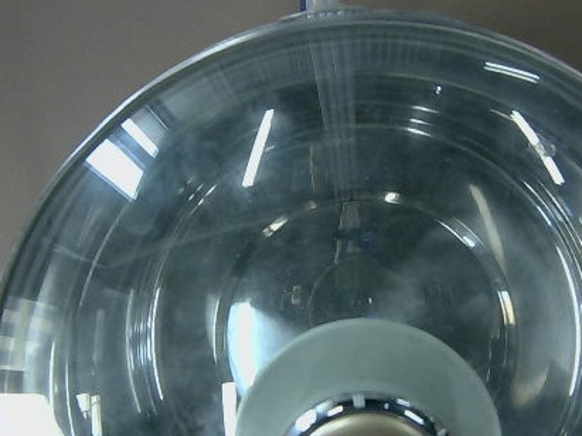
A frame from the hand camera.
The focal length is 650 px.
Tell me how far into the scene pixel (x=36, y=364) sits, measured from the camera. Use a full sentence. The camera's distance to pixel (x=36, y=364) comes out to 22.0 cm.
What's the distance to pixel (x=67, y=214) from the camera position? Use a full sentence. The z-distance from the camera to pixel (x=67, y=214) is 21.4 cm.
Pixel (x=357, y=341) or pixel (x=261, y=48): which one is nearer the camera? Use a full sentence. Pixel (x=357, y=341) and pixel (x=261, y=48) differ in depth, and the closer of them is pixel (x=357, y=341).
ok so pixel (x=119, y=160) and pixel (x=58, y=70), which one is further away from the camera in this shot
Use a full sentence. Of the two, pixel (x=119, y=160) and pixel (x=58, y=70), the farther is pixel (x=58, y=70).
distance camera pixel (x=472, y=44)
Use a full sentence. In this image, the depth of pixel (x=472, y=44) is roughly 19.2 cm.
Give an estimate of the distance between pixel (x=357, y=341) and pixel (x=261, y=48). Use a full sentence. Measured point to point, pixel (x=357, y=341) and pixel (x=261, y=48) are 9.7 cm apart.
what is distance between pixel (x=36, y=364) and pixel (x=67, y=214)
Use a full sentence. As the crow flies, pixel (x=36, y=364) to pixel (x=67, y=214) is 5.1 cm.
